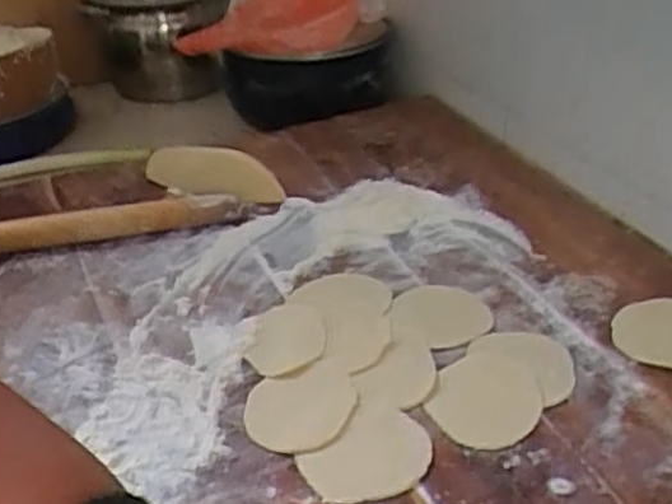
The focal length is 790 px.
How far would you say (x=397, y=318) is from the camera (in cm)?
56.6

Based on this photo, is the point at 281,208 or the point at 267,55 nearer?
the point at 281,208

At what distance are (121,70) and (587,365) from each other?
30.22 inches

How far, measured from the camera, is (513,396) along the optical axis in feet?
1.614

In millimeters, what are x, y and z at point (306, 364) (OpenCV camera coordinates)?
(-20, 75, 523)

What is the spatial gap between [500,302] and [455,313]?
1.54 inches

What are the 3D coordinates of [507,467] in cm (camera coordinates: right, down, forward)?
(9.9, 12.4, 45.2)

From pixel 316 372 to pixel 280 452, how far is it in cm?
6.9

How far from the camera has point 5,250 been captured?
654 mm

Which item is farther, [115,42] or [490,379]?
[115,42]

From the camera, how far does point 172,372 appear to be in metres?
0.527

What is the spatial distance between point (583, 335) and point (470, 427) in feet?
0.424

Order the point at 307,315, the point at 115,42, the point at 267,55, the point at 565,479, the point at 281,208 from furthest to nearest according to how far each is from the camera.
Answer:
the point at 115,42 > the point at 267,55 > the point at 281,208 > the point at 307,315 > the point at 565,479

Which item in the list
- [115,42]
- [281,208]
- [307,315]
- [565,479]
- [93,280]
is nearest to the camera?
[565,479]

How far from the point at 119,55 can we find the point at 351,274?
0.580m

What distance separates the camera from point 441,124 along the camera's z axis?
33.81 inches

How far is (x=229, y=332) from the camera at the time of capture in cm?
56.6

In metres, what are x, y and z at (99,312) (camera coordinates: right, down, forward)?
(-0.176, 0.045, 0.590)

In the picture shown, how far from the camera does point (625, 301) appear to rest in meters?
0.588

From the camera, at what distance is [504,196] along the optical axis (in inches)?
28.70

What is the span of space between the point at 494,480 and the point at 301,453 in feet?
0.369

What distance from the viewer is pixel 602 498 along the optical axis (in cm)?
43.0
